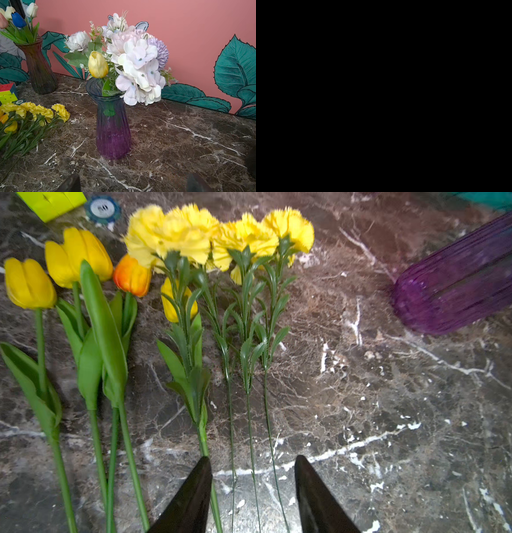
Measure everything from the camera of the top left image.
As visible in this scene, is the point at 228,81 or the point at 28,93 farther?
the point at 28,93

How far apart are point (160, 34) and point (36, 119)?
0.54 m

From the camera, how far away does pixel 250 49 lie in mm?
475

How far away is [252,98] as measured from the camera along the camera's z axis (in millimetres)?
549

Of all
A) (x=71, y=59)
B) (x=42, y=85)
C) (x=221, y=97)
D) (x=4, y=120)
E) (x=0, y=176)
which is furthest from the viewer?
(x=42, y=85)

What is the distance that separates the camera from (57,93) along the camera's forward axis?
68.5 centimetres

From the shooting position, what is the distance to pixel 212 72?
0.56 metres

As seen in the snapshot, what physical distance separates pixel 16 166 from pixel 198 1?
28.11 inches

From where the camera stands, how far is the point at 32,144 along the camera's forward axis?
465mm

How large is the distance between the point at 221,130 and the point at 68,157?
51.7cm

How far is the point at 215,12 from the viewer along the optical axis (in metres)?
0.46

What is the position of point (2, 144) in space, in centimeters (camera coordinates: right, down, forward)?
(-38.1, 13.8, 46.1)

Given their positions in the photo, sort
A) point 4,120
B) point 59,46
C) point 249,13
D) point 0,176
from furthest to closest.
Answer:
1. point 59,46
2. point 4,120
3. point 249,13
4. point 0,176

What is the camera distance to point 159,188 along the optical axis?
37.4 centimetres

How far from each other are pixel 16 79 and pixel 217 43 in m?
0.93

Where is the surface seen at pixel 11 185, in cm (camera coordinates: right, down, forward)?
(-29.8, 21.4, 38.7)

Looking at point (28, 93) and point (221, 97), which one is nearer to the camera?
point (221, 97)

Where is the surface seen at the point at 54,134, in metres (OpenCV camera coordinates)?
(-0.248, 0.121, 0.510)

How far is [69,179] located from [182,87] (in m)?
0.62

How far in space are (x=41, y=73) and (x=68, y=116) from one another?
0.773 ft

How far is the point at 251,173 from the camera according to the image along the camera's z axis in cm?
39.0

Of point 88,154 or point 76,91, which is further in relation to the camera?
point 76,91

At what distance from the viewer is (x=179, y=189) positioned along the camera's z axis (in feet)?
1.22
